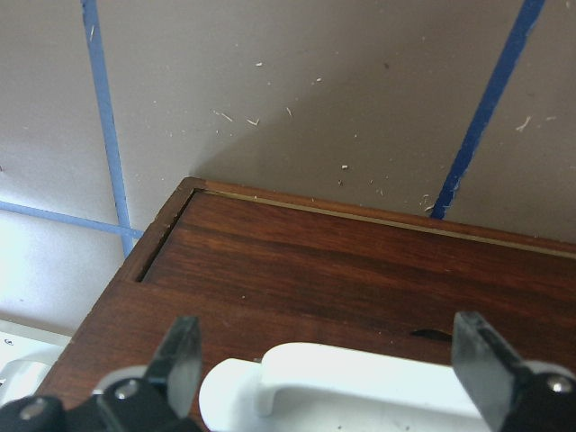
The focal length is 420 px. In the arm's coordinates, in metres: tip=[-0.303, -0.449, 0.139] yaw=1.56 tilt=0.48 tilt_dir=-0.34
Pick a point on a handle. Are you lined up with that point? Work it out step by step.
Handle: at (359, 383)
Going straight down, the gripper lands at: (352, 140)
Error right in the image ≈ 0.015 m
Error up in the image ≈ -0.033 m
Image right, in the arm's axes = (cos(yaw), sin(yaw)) = (cos(1.56), sin(1.56)) = (0.011, 1.000)
Image up, in the arm's axes = (-sin(yaw), cos(yaw)) = (-1.000, 0.011)
Move = error right × image right + error up × image up = 0.015 × (0.011, 1.000) + (-0.033) × (-1.000, 0.011) = (0.033, 0.015) m
Goal = tip + move = (-0.303, -0.449) + (0.033, 0.015) = (-0.270, -0.434) m
Length of the move = √(0.033² + 0.015²) = 0.036 m
Lined up (within 0.02 m)? 0.036 ≥ 0.02, so no
